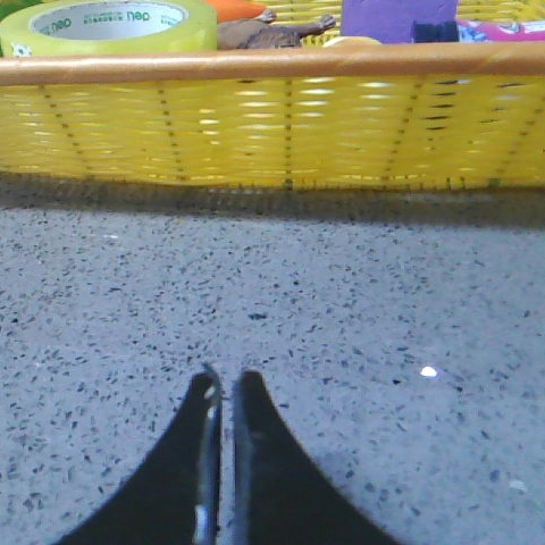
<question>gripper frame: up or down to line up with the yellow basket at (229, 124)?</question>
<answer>Up</answer>
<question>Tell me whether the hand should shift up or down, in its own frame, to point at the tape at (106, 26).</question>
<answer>Up</answer>
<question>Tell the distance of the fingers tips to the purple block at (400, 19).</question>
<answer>10.6 in</answer>
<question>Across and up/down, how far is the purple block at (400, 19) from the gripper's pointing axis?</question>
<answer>Right: 4.0 in and up: 3.4 in</answer>
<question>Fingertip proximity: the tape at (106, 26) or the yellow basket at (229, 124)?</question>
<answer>The yellow basket</answer>
